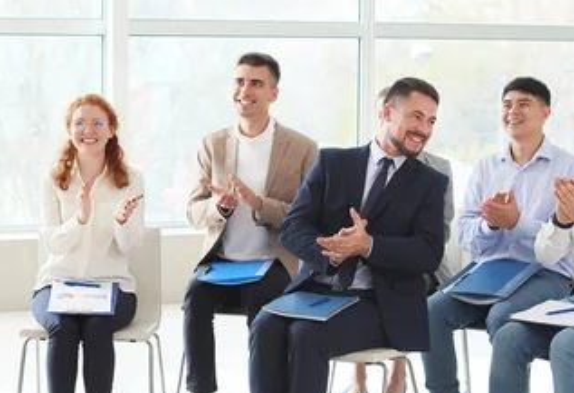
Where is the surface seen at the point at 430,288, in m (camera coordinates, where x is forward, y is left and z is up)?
(5.19, -0.49, -0.32)

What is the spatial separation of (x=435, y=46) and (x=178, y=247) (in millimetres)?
2215

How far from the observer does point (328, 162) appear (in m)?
4.69

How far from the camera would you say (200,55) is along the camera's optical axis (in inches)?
354

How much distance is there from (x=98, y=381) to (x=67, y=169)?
0.78 metres

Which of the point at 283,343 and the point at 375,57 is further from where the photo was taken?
the point at 375,57

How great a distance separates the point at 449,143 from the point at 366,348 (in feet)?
17.8

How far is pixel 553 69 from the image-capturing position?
9.96 metres

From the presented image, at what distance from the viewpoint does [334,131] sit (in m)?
9.35

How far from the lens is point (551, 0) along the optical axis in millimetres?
9948

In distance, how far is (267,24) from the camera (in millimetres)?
9070

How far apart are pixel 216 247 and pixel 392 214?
94 centimetres

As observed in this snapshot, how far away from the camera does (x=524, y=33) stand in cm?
980

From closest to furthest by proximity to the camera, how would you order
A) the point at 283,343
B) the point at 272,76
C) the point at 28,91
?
the point at 283,343, the point at 272,76, the point at 28,91

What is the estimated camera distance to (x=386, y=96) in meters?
4.80

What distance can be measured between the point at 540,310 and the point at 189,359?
1.33m

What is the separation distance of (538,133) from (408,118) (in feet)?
2.40

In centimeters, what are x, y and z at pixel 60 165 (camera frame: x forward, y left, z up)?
(505, 77, 11)

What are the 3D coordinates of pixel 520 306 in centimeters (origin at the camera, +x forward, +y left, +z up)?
(481, -74, -35)

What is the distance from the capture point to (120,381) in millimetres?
6194

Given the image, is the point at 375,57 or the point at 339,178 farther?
the point at 375,57

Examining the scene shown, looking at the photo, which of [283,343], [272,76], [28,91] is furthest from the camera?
[28,91]
